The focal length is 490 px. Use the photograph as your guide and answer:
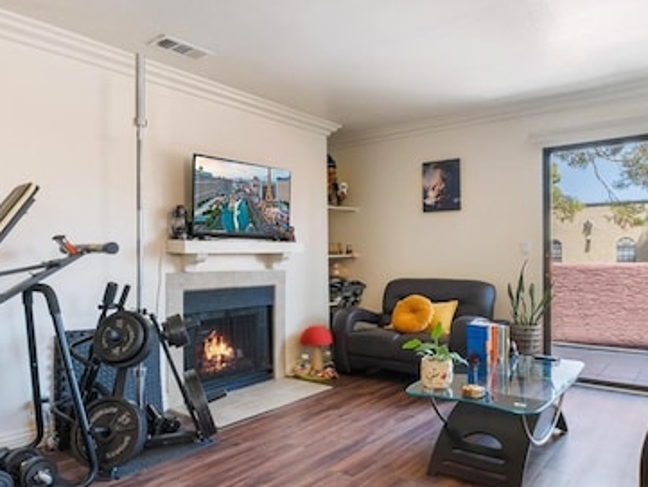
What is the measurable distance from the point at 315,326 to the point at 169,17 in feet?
9.82

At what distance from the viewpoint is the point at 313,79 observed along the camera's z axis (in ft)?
13.1

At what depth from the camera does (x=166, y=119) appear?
386 centimetres

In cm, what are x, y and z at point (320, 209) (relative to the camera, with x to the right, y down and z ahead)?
(-2, -35, 517)

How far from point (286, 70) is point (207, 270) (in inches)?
66.7

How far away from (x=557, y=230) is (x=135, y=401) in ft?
12.6

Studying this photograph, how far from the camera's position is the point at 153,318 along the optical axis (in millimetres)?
3082

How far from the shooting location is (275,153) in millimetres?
4722

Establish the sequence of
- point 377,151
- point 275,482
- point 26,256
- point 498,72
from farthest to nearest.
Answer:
point 377,151
point 498,72
point 26,256
point 275,482

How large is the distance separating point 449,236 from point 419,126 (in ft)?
4.04

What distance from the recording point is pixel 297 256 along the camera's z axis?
193 inches

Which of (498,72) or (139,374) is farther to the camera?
(498,72)

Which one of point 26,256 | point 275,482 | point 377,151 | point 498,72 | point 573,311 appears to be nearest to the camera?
point 275,482

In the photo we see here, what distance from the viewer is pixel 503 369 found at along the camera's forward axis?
3.02 meters

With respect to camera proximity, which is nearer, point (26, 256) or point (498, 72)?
point (26, 256)

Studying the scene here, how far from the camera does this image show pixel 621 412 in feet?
11.3

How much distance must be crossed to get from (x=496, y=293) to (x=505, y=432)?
8.04 feet

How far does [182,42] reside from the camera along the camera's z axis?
3.33m

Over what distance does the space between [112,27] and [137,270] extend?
62.6 inches

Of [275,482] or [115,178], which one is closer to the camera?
[275,482]

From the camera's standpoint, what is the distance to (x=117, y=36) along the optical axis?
328cm

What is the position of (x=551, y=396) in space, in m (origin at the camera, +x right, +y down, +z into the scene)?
(1.21, 0.81, 2.47)

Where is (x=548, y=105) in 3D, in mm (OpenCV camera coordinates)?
(2077, -1264, 4438)
